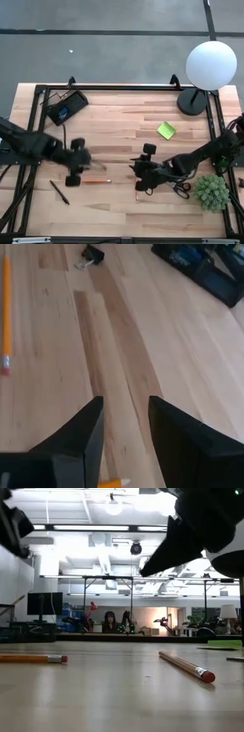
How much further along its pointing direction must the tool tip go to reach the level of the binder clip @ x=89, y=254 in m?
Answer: 0.299 m
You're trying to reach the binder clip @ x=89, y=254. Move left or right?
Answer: left
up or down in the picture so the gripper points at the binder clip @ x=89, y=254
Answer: up
